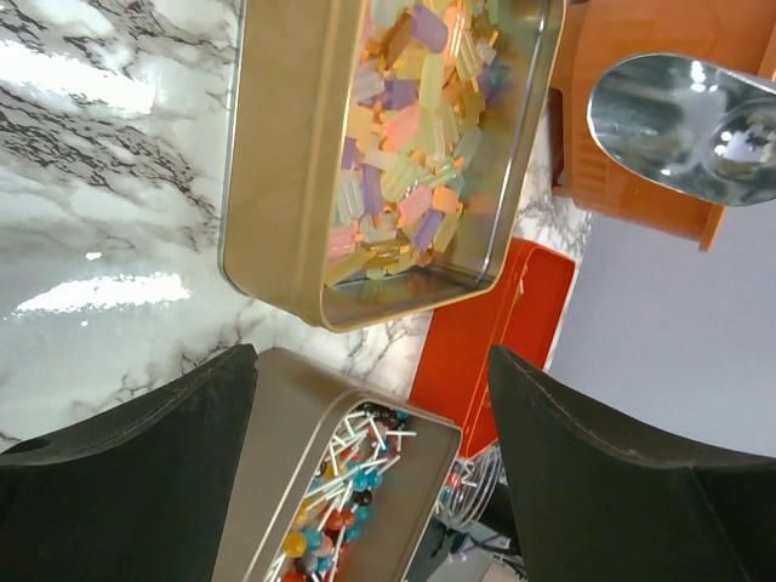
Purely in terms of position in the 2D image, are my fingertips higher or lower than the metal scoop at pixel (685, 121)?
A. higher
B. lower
B.
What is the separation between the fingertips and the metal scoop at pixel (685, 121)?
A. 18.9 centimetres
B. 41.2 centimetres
A.
